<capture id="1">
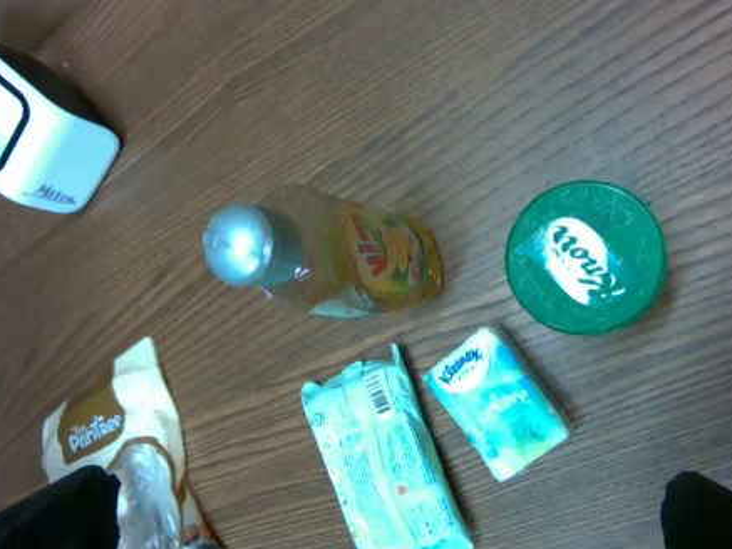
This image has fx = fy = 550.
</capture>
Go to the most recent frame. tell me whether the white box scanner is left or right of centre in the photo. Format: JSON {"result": "left"}
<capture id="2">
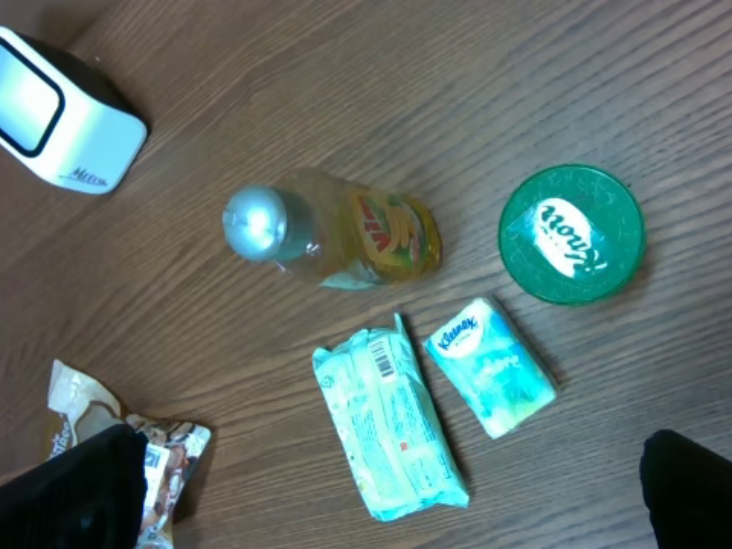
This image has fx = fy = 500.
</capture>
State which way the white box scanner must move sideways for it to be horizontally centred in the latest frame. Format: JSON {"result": "right"}
